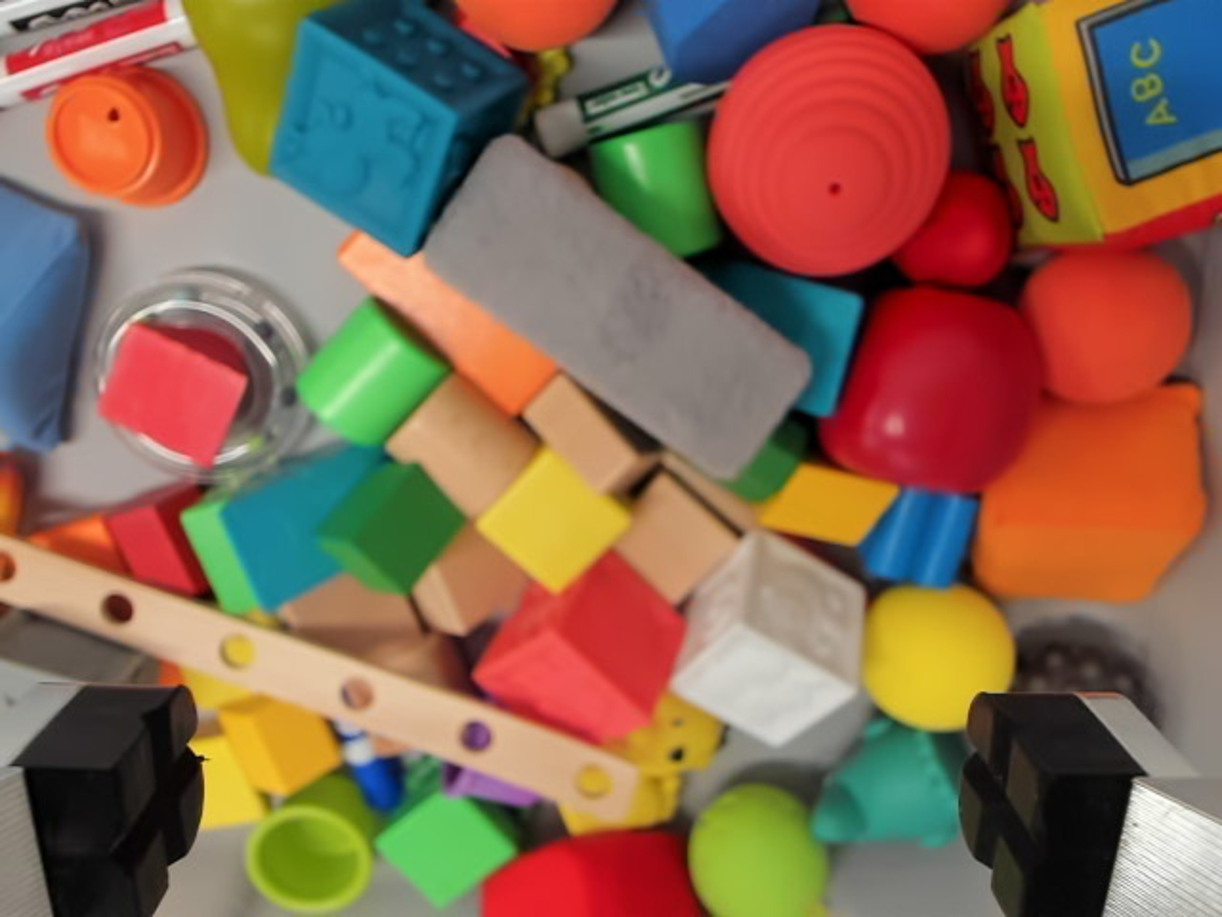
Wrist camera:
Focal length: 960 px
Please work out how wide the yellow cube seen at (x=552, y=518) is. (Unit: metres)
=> Maybe 0.043 m.
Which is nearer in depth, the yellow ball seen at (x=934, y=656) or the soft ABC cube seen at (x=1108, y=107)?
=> Should be the soft ABC cube.
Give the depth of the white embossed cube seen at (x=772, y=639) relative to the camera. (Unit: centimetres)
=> The depth is 35.9 cm.
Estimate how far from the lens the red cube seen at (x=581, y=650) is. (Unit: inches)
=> Roughly 14.3 in from the viewpoint.
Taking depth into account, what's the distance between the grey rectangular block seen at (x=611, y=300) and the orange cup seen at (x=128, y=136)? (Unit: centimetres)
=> I'd say 18.2 cm.
